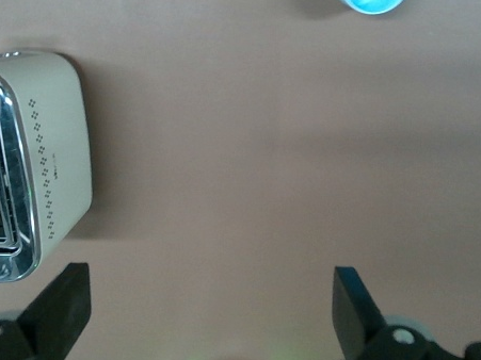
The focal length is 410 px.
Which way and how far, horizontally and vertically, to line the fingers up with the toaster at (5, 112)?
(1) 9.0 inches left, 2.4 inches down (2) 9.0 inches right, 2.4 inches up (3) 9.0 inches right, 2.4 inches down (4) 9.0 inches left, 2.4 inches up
4
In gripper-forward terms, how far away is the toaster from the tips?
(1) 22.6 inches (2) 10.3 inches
2
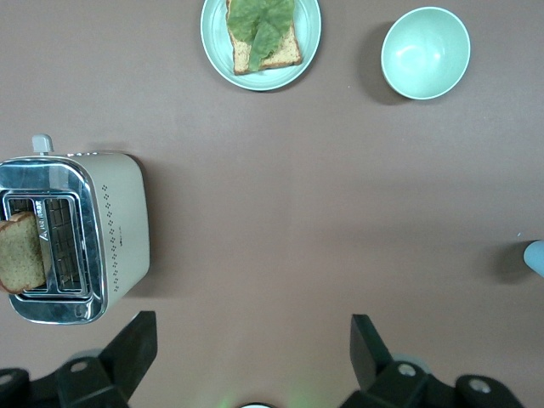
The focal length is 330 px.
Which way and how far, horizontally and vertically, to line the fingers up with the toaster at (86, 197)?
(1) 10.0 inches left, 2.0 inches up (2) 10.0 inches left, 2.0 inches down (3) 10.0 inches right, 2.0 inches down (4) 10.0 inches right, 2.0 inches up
1
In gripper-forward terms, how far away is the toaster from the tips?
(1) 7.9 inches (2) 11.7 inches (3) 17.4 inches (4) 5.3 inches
2
